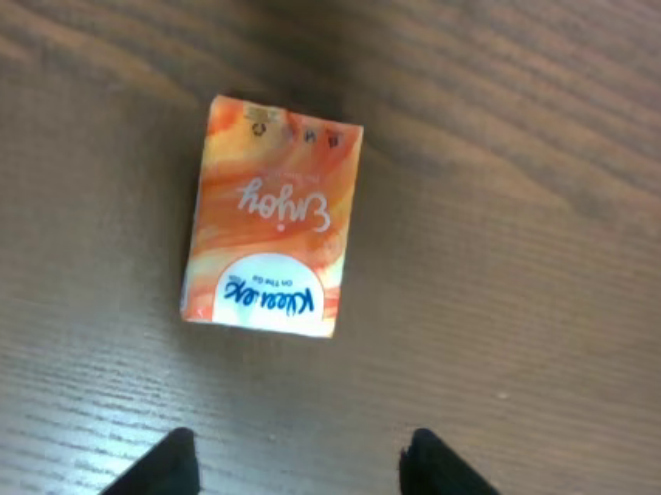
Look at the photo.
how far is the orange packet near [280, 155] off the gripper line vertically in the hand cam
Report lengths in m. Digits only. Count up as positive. +0.036
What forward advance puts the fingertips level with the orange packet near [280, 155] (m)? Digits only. 0.097
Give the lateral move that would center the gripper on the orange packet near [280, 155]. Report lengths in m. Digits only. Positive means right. -0.004
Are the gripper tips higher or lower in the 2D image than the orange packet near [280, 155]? lower
